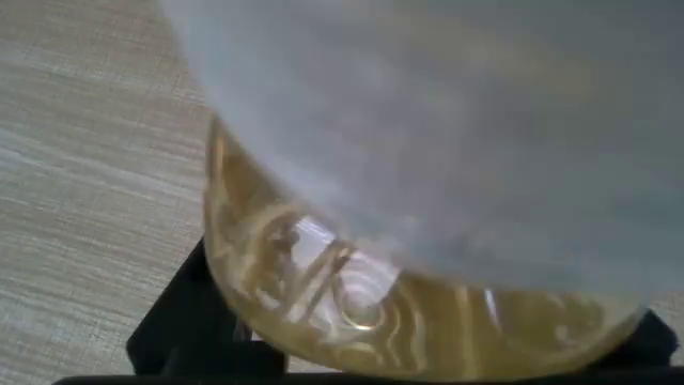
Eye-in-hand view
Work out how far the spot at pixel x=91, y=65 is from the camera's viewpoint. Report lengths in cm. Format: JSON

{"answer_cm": 17.6}

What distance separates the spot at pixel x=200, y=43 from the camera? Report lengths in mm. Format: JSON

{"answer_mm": 183}

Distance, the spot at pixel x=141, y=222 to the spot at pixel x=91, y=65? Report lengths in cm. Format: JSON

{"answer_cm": 9.2}

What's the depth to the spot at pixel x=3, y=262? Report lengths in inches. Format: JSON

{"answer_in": 5.5}

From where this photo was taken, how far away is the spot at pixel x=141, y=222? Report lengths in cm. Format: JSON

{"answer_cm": 14.9}

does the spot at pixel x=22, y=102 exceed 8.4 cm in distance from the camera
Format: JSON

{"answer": true}

